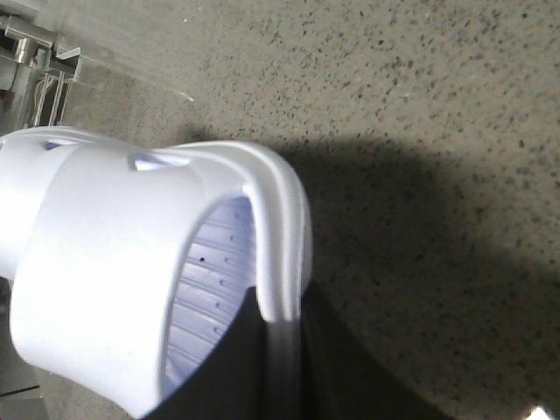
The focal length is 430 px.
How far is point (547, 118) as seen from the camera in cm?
14.3

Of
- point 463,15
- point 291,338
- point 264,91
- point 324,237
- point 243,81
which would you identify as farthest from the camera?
point 243,81

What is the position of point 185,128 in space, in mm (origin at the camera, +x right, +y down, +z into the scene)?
(-82, -60, 356)

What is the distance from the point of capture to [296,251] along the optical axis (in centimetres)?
10.6

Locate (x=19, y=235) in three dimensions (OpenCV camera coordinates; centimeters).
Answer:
(-8.9, 1.2, 14.5)

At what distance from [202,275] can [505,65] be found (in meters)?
0.135

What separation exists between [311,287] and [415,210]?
0.261 ft

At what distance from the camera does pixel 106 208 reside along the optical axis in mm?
131

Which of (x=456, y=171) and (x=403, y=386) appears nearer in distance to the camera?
(x=403, y=386)

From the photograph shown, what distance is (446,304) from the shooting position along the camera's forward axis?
0.155 metres

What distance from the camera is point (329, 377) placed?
71 millimetres

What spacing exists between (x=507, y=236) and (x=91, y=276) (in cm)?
13.2

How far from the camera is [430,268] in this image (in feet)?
0.534

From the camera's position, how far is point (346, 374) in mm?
72

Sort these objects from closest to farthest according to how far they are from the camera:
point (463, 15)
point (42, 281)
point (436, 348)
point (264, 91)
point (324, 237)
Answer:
point (42, 281) → point (436, 348) → point (463, 15) → point (324, 237) → point (264, 91)

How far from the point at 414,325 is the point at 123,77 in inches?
18.61

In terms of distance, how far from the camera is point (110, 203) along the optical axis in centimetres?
13.2

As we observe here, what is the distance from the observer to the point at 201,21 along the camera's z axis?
37.4cm

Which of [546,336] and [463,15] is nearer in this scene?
[546,336]

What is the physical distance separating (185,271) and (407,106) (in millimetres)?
116

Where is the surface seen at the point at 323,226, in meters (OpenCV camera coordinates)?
(0.020, 0.012, 0.210)

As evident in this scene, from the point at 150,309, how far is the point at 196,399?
0.176 ft
